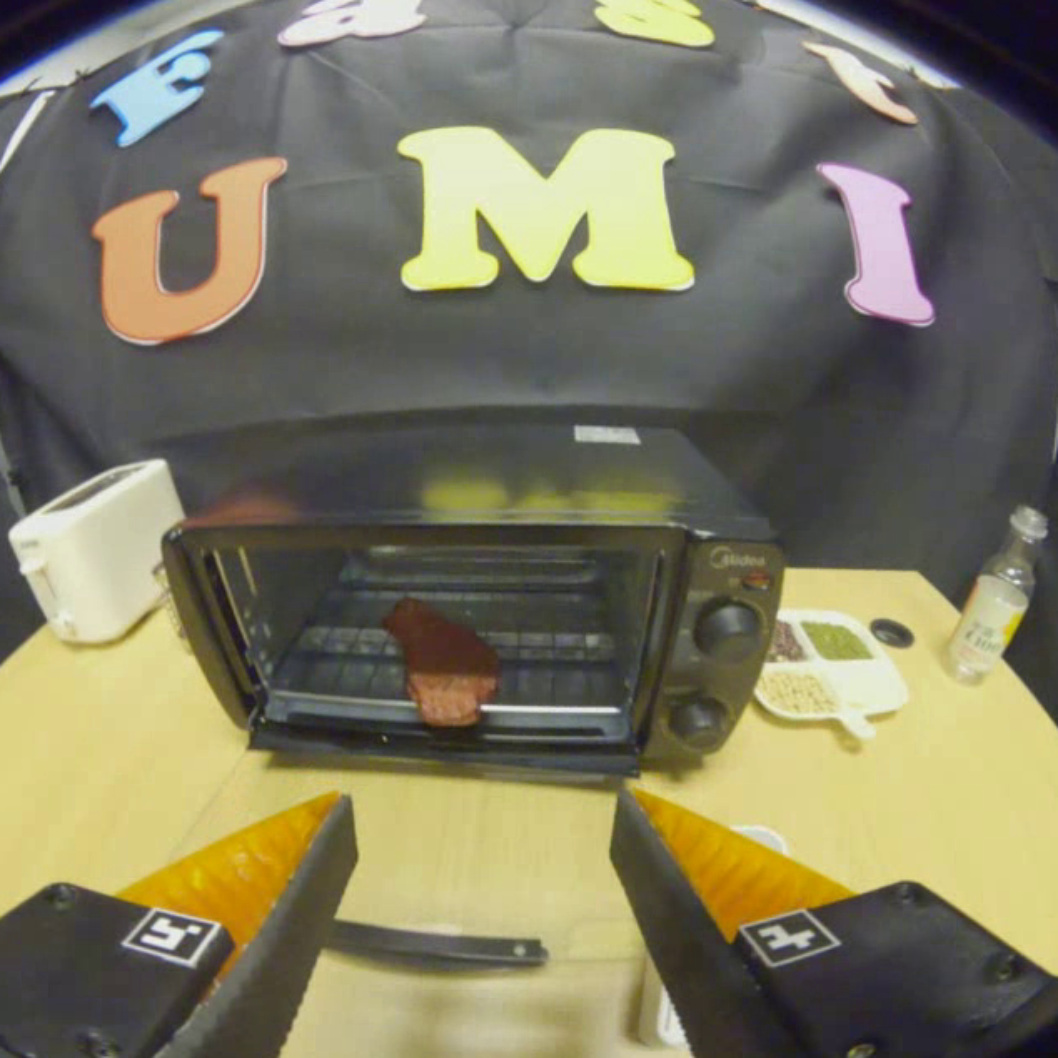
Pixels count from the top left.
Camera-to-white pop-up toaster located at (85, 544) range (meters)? approximately 0.419 meters
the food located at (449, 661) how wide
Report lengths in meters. approximately 0.056 meters
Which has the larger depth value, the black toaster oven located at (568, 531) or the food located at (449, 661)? the food
